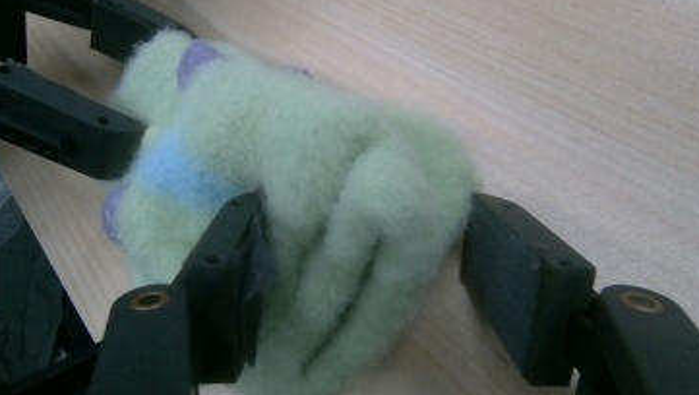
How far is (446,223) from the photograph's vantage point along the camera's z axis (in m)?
0.091

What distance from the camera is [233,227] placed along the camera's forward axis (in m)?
0.077

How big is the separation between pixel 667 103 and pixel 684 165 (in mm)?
17

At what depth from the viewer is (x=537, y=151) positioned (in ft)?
0.385

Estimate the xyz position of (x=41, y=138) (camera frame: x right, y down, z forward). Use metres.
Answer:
(-0.086, -0.016, 0.112)

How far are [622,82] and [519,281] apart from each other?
0.253 feet

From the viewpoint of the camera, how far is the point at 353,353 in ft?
0.301

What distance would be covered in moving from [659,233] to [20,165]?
0.792ft

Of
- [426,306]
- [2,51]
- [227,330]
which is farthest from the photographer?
[2,51]

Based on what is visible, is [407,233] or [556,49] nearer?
[407,233]

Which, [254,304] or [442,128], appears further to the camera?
[442,128]

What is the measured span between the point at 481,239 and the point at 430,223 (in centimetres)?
1.1

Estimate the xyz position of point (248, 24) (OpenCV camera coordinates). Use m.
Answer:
(-0.041, -0.071, 0.170)

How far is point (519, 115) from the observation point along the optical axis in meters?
0.122

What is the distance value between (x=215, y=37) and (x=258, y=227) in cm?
12.3

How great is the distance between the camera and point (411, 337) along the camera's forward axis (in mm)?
111

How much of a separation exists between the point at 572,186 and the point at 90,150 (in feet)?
0.436

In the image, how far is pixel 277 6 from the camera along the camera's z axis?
168 mm

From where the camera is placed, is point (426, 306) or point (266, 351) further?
point (426, 306)

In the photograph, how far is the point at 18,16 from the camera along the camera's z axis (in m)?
0.151

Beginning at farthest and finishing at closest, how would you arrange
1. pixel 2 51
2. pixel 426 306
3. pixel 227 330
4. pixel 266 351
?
pixel 2 51 > pixel 426 306 > pixel 266 351 > pixel 227 330

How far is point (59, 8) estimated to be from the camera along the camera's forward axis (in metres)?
0.148

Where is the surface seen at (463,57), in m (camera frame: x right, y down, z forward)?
(0.036, -0.044, 0.134)
